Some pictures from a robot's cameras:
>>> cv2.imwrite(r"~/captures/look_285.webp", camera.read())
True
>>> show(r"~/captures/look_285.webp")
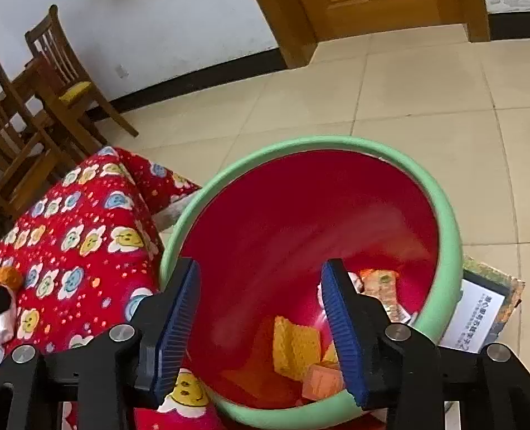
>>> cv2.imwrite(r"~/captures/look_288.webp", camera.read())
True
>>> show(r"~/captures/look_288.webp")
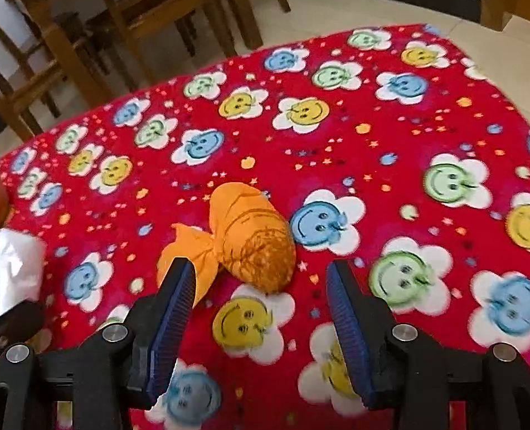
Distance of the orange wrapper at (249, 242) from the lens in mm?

It's 145 mm away.

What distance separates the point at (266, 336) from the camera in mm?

The camera is 144 mm from the point at (266, 336).

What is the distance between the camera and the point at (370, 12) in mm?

The camera is 1354 mm from the point at (370, 12).

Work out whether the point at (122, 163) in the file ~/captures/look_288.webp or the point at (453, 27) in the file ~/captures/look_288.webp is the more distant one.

Farther: the point at (453, 27) in the file ~/captures/look_288.webp

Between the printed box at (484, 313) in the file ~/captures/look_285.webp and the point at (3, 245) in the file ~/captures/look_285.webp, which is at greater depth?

The point at (3, 245) in the file ~/captures/look_285.webp, it's more distant.

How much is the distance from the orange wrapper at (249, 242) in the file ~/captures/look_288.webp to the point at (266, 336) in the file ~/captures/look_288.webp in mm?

About 42 mm.

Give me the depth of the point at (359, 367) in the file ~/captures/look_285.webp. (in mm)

Looks like 75 mm.

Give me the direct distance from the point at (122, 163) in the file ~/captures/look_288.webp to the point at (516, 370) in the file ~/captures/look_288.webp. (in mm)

About 258 mm apart.

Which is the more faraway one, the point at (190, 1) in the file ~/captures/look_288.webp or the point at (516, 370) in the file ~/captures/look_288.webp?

The point at (190, 1) in the file ~/captures/look_288.webp lies farther out.

